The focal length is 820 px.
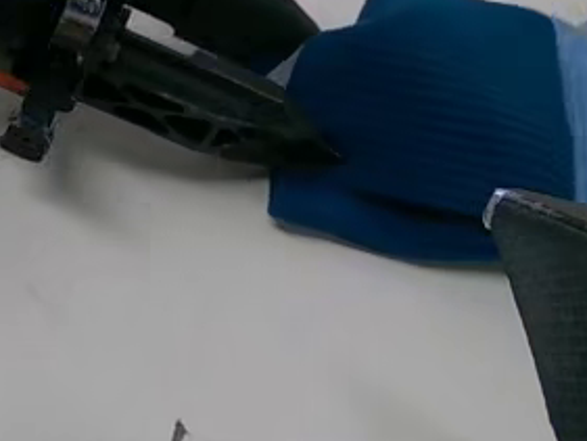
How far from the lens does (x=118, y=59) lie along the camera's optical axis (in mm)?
201

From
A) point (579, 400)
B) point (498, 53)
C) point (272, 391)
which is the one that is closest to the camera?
point (579, 400)

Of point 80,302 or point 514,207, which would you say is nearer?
point 514,207

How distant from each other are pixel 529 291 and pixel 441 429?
10.2 cm

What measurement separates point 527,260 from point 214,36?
0.161 m

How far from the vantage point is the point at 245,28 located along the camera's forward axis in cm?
24.3

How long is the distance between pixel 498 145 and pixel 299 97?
5.2cm

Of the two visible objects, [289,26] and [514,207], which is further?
[289,26]

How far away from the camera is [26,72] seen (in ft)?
0.655

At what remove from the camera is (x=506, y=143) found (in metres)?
0.221

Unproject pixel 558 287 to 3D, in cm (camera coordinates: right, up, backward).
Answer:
(2.8, -0.7, -9.5)

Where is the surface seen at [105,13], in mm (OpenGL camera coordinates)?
(-45, 50, -190)

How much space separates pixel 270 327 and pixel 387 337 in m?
0.029

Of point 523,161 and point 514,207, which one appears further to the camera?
point 523,161

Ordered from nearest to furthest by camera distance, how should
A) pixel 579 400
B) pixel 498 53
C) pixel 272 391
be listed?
pixel 579 400
pixel 272 391
pixel 498 53

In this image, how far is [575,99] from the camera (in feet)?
0.836

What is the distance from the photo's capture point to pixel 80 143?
0.757ft

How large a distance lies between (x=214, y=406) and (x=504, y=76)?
0.117 meters

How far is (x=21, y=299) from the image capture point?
199mm

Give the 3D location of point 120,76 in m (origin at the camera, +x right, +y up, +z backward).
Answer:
(-0.045, 0.037, -0.204)

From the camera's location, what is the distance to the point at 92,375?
191 mm

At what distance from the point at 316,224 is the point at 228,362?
0.047m

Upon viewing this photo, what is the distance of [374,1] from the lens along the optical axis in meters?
0.249
